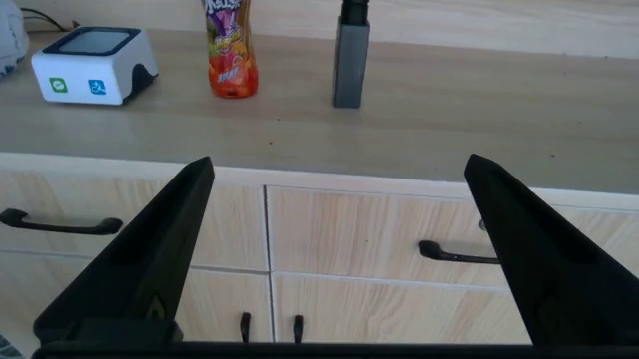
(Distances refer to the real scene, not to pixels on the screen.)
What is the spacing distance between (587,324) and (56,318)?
107 mm

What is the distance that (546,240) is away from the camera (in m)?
0.08

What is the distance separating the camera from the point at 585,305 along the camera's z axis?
2.67 inches

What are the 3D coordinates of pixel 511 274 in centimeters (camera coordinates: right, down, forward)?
(5.6, 2.8, 9.5)

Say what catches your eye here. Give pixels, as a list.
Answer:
- drawer fronts [379,249]

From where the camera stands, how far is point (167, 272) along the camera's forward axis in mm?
82

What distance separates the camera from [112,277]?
0.229 ft

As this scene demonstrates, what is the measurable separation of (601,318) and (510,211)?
0.116 ft

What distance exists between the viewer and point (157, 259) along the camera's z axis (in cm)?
7.7

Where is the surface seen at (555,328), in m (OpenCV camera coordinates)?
(0.056, 0.035, 0.076)

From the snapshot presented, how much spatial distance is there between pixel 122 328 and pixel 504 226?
0.10 metres

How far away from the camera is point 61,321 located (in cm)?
6.1

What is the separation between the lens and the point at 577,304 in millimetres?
70

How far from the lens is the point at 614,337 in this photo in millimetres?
62
